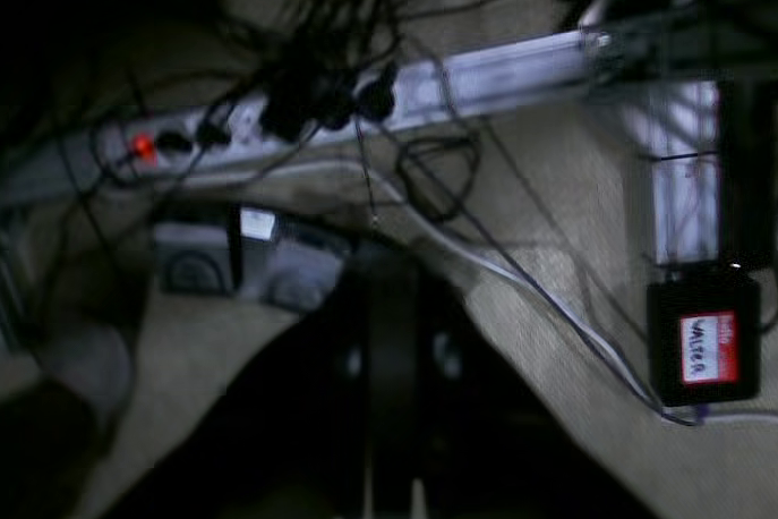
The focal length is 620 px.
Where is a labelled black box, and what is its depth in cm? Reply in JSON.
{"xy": [707, 348], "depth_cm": 61.6}
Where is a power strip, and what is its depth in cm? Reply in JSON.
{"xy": [249, 121], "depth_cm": 58.8}
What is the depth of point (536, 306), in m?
0.716
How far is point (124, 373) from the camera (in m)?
0.759
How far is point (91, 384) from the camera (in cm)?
75.1
